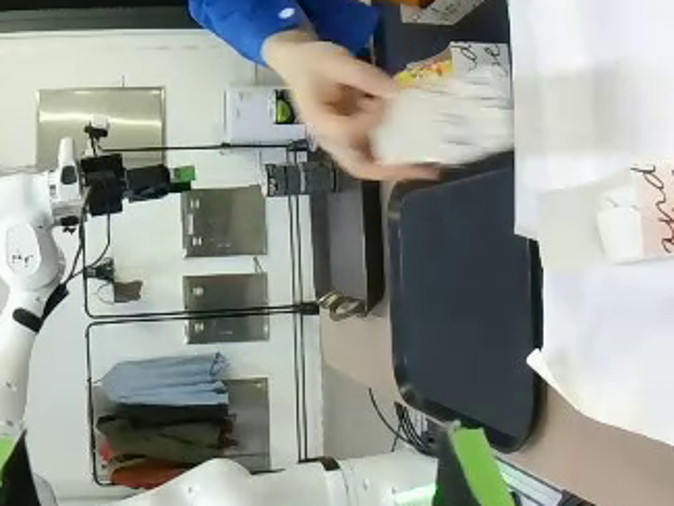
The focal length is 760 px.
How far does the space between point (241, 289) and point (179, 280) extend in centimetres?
37.5

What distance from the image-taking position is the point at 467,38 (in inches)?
26.22

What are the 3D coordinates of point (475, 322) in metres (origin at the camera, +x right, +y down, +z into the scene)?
(0.126, 0.062, 0.674)

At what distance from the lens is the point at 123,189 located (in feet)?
3.36

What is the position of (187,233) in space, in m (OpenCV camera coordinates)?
(-0.873, -0.116, 4.391)

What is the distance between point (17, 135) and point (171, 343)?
1.56 meters

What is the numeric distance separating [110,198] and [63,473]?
12.154ft

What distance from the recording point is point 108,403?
432.2 cm

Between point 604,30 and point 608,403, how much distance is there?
23.4cm

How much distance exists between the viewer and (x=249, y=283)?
4486 mm

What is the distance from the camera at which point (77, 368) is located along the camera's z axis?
166.76 inches

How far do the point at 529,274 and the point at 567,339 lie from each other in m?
0.08

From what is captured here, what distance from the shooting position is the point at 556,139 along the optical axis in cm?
49.7

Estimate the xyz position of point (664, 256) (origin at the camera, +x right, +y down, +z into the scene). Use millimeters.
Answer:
(184, 2, 397)

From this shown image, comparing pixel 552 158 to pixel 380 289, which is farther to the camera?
pixel 380 289

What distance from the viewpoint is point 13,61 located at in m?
4.19

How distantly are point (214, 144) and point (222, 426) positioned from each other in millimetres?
1712

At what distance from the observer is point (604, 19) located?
44.3cm

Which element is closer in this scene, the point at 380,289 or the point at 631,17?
the point at 631,17

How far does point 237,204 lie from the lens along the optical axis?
4461mm

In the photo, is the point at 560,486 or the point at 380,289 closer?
the point at 560,486
